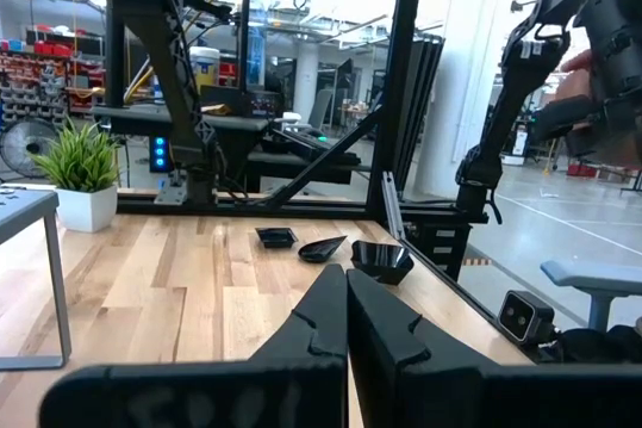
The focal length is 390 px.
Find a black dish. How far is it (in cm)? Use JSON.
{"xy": [384, 261], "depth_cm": 57.6}
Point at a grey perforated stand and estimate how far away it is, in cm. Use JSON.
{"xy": [5, 209], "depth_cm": 25.1}
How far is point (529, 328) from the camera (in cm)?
42.2
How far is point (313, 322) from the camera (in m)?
0.072
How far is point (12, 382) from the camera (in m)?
0.312
